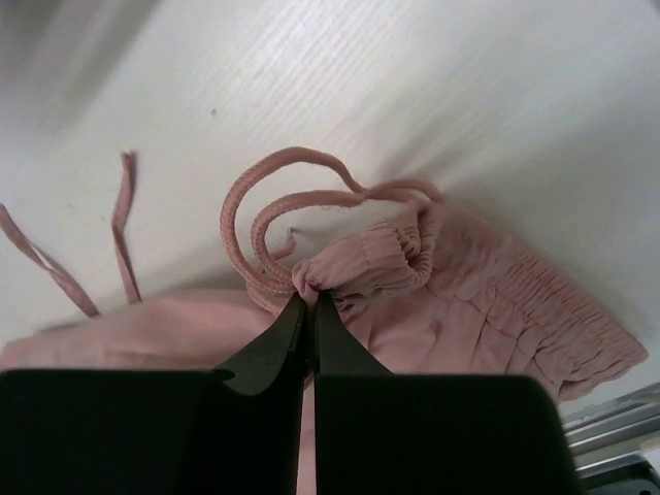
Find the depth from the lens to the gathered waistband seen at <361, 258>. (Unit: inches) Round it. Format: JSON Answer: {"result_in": 6}
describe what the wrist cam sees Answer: A dark two-fingered gripper is at a bunched pink garment with cords and an elastic gathered band, lying on a white surface with a metal rail at the lower right.
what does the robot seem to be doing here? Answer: gripping or handling a pink garment
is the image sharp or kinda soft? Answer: a bit soft and grainy
